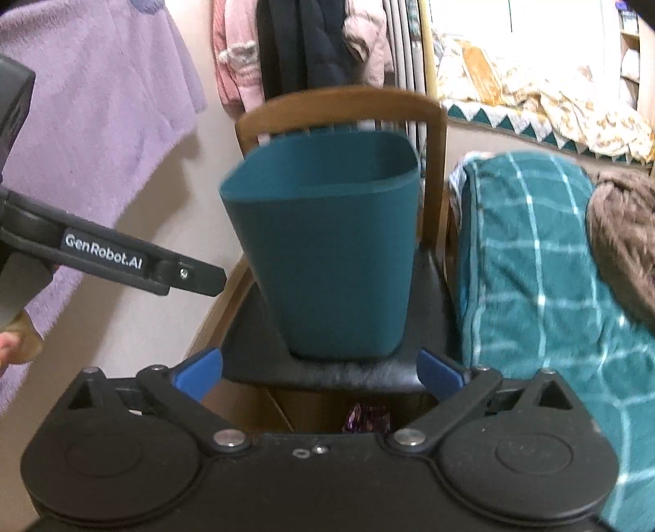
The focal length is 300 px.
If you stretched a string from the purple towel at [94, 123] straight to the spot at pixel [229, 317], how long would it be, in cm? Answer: Straight line: 89.5 cm.
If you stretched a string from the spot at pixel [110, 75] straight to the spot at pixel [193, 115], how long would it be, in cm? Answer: Straight line: 26.3 cm.
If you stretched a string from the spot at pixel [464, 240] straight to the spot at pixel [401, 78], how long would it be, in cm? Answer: Straight line: 98.4 cm.
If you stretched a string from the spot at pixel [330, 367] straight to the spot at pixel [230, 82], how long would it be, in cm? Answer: Straight line: 110.9 cm.
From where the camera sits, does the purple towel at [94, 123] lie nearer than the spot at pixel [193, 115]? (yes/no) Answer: Yes.
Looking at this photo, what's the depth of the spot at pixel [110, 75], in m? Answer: Its depth is about 0.432 m.
